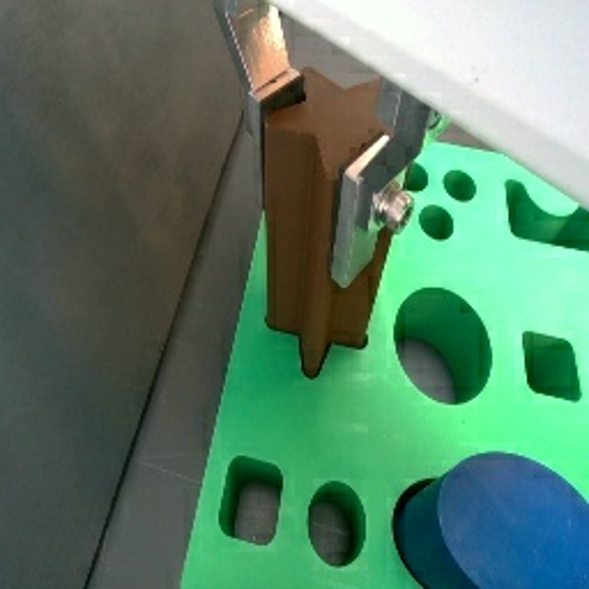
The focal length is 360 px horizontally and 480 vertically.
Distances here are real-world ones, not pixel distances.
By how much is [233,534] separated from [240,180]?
8.07 inches

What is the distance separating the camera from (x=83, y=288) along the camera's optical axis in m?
0.209

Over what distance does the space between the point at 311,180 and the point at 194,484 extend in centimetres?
15.6

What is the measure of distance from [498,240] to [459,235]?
0.024 metres

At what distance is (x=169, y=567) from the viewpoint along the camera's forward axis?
0.198 meters

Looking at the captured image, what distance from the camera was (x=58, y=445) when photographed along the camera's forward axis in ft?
0.622

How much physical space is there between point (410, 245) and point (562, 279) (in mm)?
88

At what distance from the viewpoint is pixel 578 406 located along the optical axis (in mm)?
180

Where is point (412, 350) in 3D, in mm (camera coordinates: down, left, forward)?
(27, -85, 243)

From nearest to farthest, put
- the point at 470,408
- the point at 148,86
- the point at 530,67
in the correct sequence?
the point at 530,67 → the point at 470,408 → the point at 148,86

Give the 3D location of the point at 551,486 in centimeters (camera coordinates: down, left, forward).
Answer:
(4.8, -8.8, 11.9)

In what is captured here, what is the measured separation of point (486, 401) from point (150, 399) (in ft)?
0.648

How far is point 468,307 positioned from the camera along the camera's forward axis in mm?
204

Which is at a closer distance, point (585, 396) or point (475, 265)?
point (585, 396)

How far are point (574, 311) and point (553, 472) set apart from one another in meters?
0.114

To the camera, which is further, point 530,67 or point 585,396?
point 585,396

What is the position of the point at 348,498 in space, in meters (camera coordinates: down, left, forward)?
(0.073, -0.030, 0.175)

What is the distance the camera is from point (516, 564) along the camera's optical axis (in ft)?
0.360

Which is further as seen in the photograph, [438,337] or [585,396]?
[438,337]

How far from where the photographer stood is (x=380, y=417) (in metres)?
0.178

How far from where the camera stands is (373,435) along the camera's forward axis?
0.174 meters

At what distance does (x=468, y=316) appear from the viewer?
0.206 m

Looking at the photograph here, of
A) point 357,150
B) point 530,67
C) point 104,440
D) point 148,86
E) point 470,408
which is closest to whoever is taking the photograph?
point 530,67
